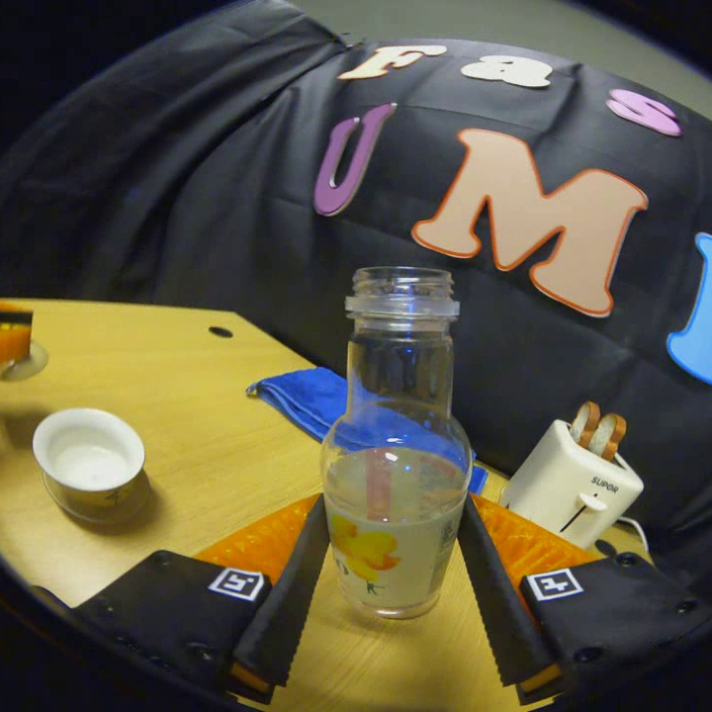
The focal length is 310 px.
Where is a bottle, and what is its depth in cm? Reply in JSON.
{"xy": [396, 456], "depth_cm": 8.9}
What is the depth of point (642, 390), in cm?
38.8
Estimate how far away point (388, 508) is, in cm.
8.6
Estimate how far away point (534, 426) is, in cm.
47.1
